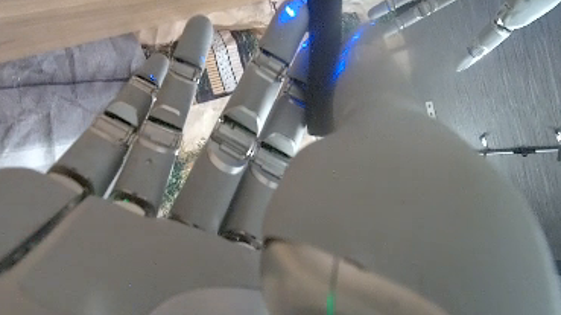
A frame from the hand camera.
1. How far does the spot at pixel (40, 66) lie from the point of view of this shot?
about 46.8 cm
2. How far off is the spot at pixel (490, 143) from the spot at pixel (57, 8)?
about 230.5 cm
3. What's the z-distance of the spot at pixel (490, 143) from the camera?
about 217.6 cm
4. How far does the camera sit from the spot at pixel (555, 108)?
about 190.6 cm
